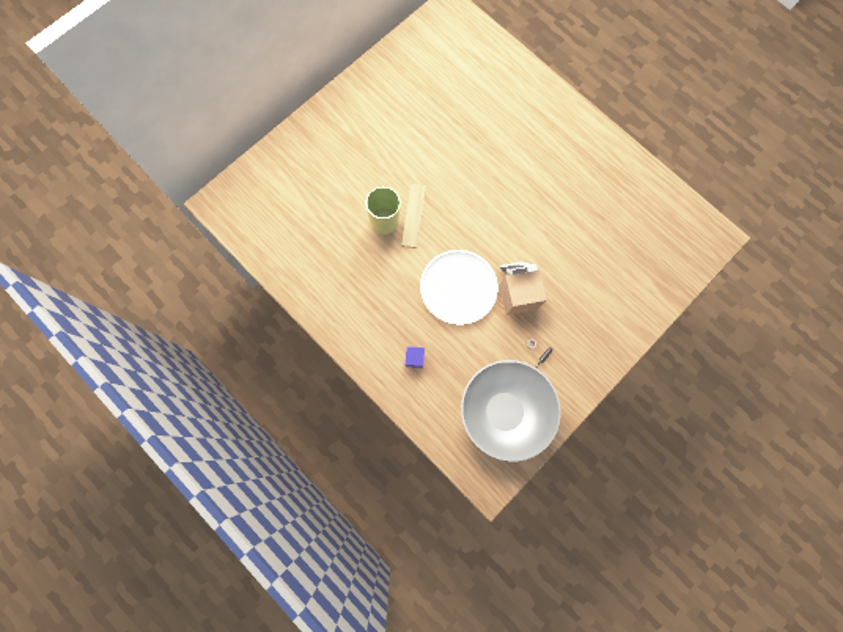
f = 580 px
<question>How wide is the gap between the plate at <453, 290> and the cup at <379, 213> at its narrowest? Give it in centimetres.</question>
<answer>9</answer>
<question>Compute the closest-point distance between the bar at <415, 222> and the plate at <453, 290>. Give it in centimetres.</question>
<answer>4</answer>
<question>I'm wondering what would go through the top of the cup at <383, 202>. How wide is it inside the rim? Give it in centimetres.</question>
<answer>6</answer>
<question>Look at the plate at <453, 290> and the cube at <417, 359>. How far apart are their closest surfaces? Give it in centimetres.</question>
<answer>6</answer>
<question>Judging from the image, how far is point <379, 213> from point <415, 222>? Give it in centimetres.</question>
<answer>7</answer>
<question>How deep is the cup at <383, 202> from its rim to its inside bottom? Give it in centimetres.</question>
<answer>8</answer>
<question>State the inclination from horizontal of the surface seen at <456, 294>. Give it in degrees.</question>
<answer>0</answer>
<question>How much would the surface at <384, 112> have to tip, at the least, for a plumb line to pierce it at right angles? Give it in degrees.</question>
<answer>0</answer>
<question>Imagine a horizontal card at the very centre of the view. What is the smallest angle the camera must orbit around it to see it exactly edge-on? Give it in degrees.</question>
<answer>77</answer>
